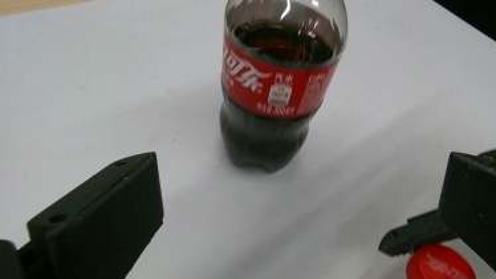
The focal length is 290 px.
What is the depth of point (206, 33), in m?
0.283
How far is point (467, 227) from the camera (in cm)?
8.4
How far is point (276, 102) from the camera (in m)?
0.146
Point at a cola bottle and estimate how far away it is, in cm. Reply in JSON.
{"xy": [285, 35], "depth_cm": 12.5}
